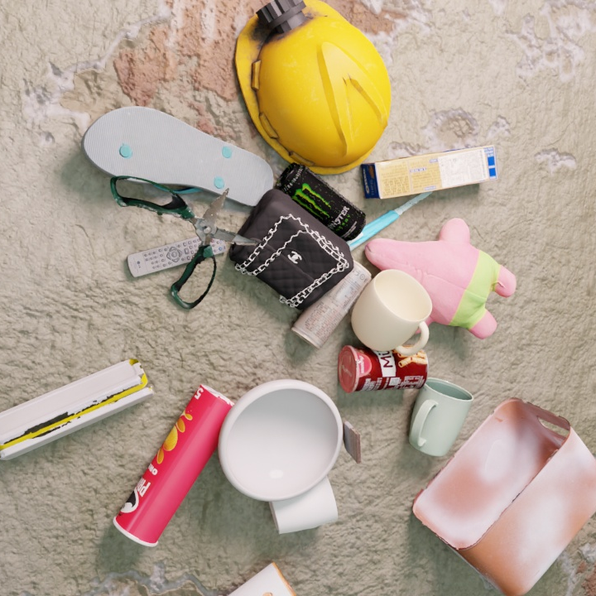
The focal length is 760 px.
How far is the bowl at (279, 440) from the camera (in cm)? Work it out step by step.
Edge pixels: (218, 440), (342, 440)
Real span ≈ 17.4 cm
Apparent span = 342 - 218 = 124 px
Depth = focal length × real span / apparent span = 760 × 17.4 / 124 = 106.6 cm
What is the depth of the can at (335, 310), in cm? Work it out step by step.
Edge pixels: (361, 264), (303, 339)
Real span ≈ 13.9 cm
Apparent span = √((361 - 303)² + (339 - 264)²) = 95 px
Depth = focal length × real span / apparent span = 760 × 13.9 / 95 = 111.2 cm
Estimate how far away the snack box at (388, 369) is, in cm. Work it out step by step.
Edge pixels: (337, 369), (427, 369)
Real span ≈ 13.7 cm
Apparent span = 427 - 337 = 90 px
Depth = focal length × real span / apparent span = 760 × 13.7 / 90 = 115.7 cm
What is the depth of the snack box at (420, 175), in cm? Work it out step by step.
Edge pixels: (363, 183), (495, 162)
Real span ≈ 20.2 cm
Apparent span = √((495 - 363)² + (183 - 162)²) = 134 px
Depth = focal length × real span / apparent span = 760 × 20.2 / 134 = 114.6 cm
